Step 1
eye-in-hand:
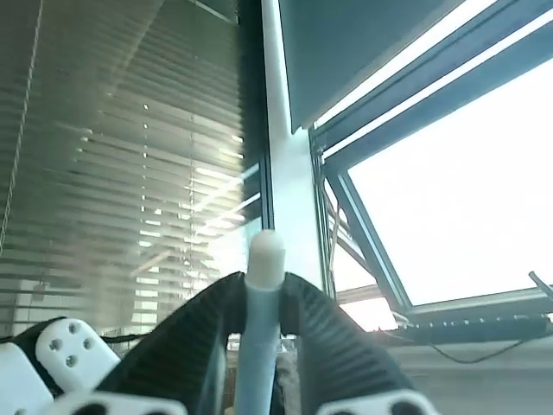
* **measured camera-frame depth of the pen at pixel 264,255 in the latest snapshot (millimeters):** 122
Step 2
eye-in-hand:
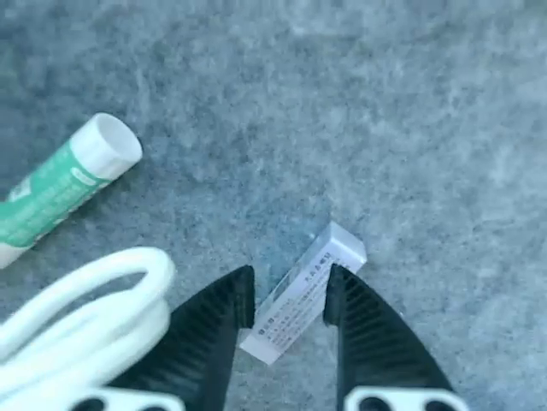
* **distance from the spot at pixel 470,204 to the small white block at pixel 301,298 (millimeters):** 69
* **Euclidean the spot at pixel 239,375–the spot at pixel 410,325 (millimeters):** 78
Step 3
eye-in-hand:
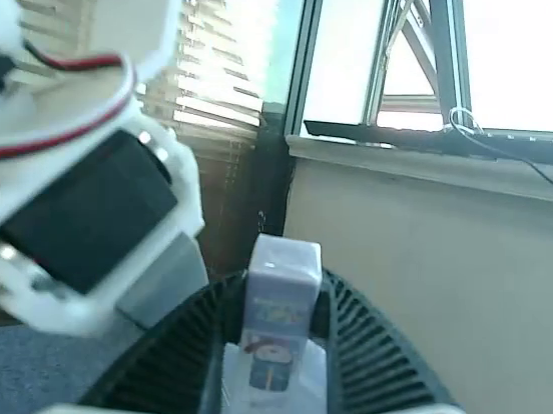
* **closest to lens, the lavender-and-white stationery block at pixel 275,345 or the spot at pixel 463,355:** lavender-and-white stationery block at pixel 275,345
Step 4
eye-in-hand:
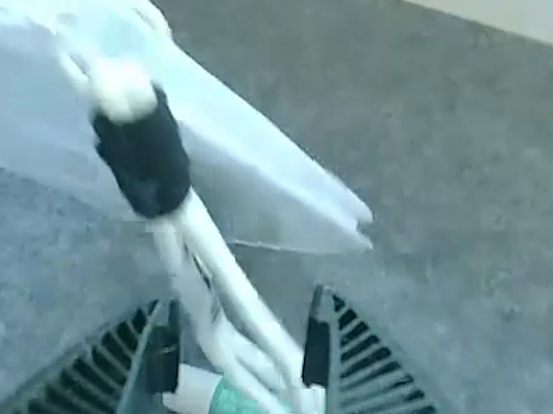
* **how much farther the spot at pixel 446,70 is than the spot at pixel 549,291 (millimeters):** 125
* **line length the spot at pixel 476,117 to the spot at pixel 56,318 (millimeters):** 271
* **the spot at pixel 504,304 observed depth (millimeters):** 304
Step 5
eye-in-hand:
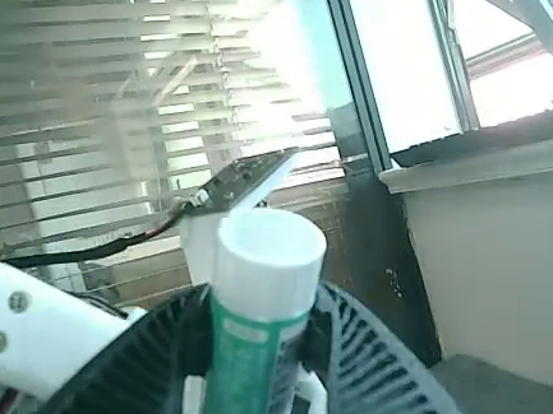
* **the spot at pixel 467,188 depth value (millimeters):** 651
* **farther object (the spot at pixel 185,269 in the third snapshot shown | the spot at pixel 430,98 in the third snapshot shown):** spot at pixel 430,98 in the third snapshot shown
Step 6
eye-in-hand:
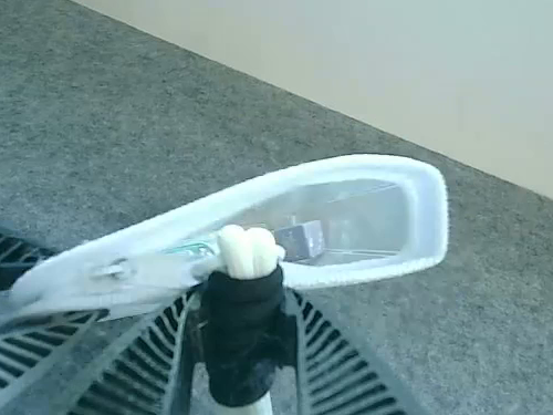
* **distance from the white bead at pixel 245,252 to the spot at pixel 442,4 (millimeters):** 362
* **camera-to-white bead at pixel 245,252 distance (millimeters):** 119
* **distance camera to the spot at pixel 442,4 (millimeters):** 403
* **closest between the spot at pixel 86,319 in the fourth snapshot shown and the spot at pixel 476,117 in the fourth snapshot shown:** spot at pixel 86,319 in the fourth snapshot shown
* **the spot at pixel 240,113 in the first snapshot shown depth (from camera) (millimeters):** 968
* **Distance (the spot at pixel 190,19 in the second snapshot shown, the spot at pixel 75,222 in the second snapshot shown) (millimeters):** 91
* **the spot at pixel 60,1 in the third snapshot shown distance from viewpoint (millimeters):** 538
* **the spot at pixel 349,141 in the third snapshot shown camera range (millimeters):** 577
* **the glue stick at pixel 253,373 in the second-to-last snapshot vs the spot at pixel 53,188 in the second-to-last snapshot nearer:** glue stick at pixel 253,373 in the second-to-last snapshot
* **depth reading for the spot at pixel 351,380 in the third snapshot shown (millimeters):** 86
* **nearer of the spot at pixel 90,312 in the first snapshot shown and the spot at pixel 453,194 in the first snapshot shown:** spot at pixel 90,312 in the first snapshot shown
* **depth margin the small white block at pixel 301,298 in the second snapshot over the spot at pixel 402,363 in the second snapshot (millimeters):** 52
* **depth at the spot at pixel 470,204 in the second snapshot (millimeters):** 138
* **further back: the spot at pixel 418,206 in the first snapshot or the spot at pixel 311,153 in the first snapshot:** spot at pixel 311,153 in the first snapshot
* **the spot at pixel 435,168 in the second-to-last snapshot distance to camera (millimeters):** 649
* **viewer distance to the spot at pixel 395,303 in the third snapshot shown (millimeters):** 552
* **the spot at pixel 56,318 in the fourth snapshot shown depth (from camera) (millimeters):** 303
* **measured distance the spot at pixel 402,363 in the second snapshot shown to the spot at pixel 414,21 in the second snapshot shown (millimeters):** 100
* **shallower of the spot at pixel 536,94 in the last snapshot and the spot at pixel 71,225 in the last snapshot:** spot at pixel 71,225 in the last snapshot
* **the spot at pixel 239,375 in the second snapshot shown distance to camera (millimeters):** 174
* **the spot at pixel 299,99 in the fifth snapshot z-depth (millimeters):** 773
